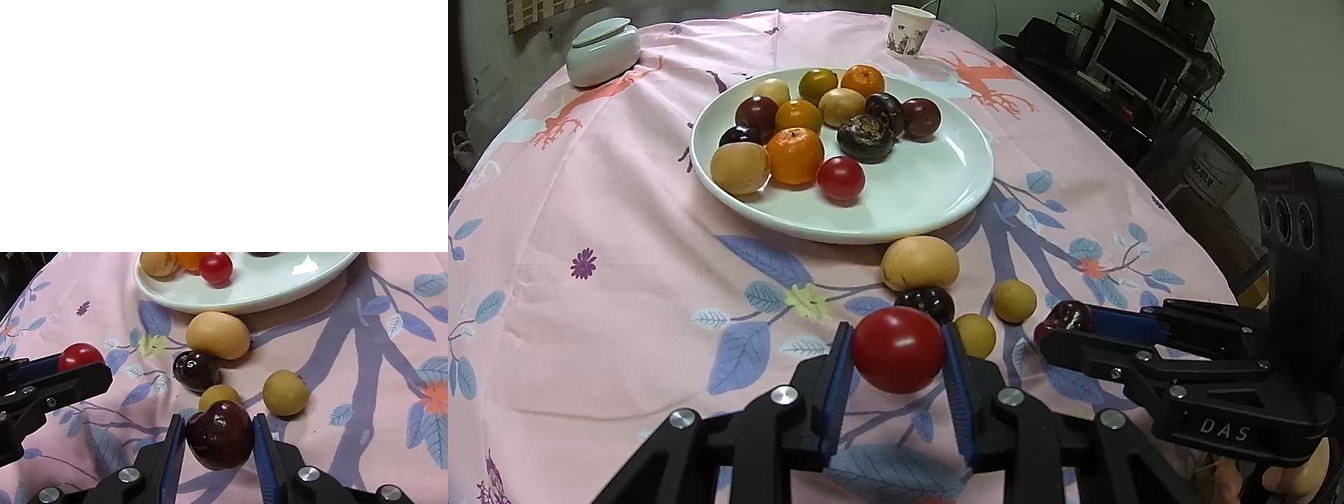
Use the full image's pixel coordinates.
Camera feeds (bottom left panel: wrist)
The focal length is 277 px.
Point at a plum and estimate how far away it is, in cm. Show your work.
Pixel: (220, 434)
Endpoints: (188, 445), (252, 427)
Span in pixels = sqrt((252 - 188)**2 + (445 - 427)**2) = 66 px
Real span ~ 2.8 cm
Distance from the camera = focal length * real span / span in pixels = 277 * 2.8 / 66 = 11.8 cm
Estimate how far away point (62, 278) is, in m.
0.446
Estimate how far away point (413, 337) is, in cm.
16.4
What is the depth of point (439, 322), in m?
0.160
